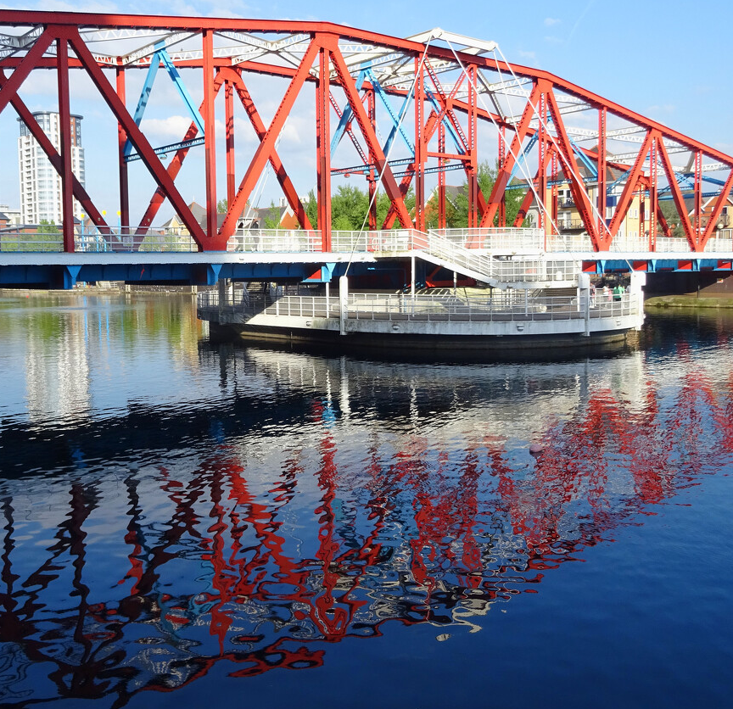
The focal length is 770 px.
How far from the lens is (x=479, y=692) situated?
35.3 feet

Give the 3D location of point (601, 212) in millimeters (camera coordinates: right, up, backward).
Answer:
(19979, 12060, -64383)

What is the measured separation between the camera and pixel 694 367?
40084 mm

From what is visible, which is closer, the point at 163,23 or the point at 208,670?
the point at 208,670

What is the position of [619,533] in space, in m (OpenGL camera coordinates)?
(5.40, -3.82, -16.29)

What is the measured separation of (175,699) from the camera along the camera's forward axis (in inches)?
422

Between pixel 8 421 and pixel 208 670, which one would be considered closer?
pixel 208 670

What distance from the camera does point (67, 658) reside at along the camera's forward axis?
11.9 meters

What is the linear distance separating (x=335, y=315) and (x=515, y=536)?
105ft

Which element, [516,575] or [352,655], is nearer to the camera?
[352,655]

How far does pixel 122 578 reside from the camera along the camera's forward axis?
14.7 metres

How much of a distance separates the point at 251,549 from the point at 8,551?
5.08 metres

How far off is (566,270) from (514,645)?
41126 mm

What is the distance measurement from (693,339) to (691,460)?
34654 mm

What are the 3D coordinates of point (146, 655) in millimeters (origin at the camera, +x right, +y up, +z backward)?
(-3347, -4576, -11871)

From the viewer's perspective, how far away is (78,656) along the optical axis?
11901 mm

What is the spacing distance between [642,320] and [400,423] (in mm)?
26621

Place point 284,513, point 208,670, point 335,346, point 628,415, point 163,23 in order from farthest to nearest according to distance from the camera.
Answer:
point 335,346 > point 163,23 > point 628,415 > point 284,513 > point 208,670

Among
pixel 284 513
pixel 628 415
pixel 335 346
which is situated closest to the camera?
pixel 284 513

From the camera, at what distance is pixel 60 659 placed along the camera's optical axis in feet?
38.8

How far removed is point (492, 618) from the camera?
1278 cm

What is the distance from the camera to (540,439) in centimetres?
2478

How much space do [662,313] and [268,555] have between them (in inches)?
2787
